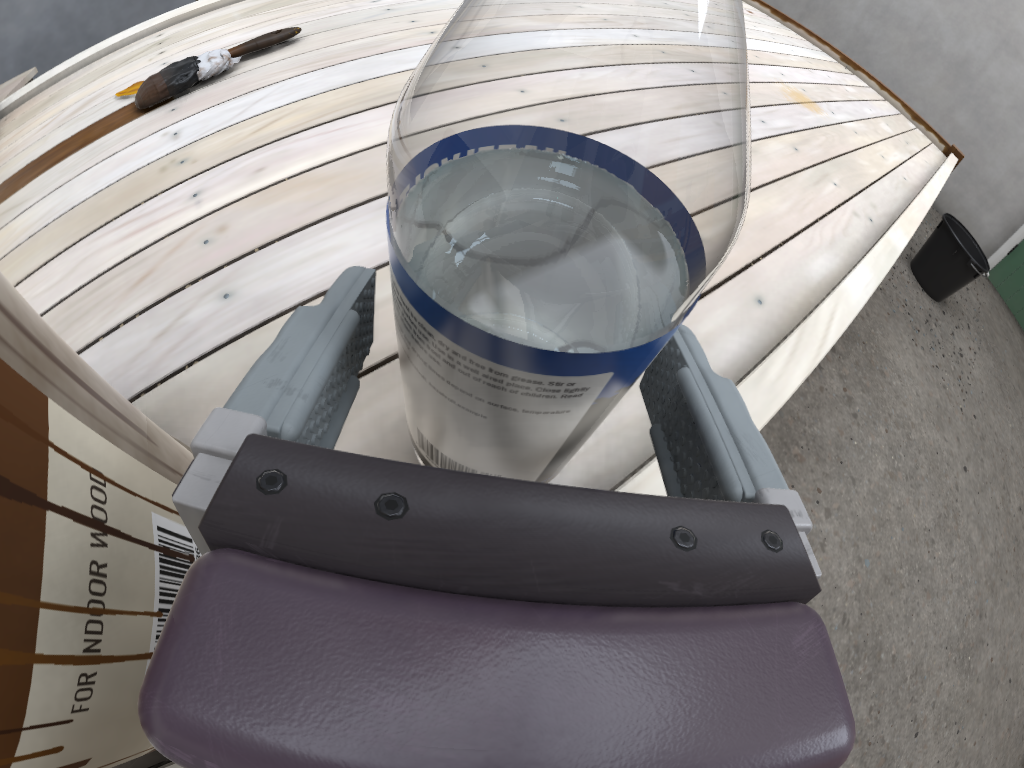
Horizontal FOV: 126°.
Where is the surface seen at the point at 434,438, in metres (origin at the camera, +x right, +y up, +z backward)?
(-0.025, -0.018, -0.150)

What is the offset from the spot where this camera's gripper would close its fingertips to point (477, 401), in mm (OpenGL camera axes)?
(-10, -22, 42)

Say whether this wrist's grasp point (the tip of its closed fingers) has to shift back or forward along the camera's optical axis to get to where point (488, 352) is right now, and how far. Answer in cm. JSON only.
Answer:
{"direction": "back", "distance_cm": 6.2}

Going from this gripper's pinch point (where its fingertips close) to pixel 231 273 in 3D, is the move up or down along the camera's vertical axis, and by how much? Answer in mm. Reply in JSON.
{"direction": "up", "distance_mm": 50}

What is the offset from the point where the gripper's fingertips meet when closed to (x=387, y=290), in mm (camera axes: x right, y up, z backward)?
(-73, 35, -103)

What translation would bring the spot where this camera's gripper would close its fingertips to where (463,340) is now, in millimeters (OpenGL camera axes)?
(-11, -9, 62)

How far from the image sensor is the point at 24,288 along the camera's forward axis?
0.699 ft

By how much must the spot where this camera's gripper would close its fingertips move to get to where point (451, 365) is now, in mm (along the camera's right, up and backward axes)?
(-15, -14, 51)

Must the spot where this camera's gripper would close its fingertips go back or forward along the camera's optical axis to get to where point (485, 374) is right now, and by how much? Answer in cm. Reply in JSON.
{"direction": "back", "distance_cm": 5.5}

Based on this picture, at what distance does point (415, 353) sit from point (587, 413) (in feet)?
0.149

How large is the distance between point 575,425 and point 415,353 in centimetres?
4.6

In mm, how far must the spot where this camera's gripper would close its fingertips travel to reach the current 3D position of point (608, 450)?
105

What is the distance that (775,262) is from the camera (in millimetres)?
328

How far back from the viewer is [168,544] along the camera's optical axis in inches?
4.34

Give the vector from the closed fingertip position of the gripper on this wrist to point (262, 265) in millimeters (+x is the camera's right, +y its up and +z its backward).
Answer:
(-155, 55, -99)

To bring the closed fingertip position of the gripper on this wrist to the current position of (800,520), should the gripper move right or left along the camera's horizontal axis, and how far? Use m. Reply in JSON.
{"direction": "right", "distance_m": 0.059}

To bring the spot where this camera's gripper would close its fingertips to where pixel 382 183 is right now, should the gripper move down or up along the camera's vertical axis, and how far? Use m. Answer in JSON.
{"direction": "up", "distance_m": 0.122}

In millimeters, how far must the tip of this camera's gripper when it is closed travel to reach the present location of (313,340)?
70

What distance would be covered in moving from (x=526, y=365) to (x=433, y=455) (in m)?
0.087

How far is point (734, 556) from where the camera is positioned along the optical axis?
63 mm
